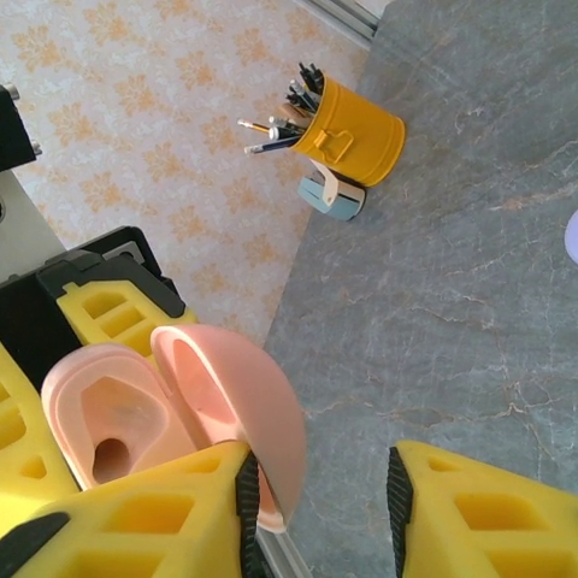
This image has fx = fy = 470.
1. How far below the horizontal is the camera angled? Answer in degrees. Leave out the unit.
24
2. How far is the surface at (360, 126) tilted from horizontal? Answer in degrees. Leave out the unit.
88
